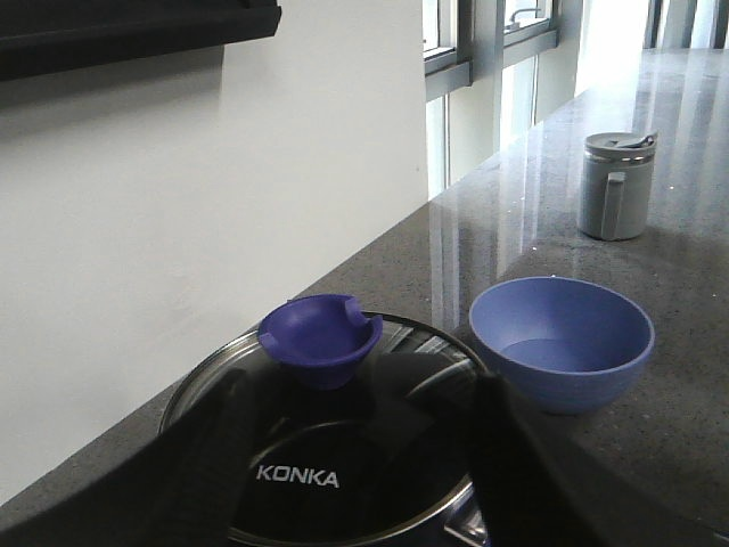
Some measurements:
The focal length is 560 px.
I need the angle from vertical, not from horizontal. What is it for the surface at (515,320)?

21 deg

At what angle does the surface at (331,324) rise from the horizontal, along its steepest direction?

34 deg

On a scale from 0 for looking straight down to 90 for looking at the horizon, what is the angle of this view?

61 deg

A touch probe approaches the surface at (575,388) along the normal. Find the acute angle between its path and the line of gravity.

73 deg

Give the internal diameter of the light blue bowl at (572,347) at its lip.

14 cm

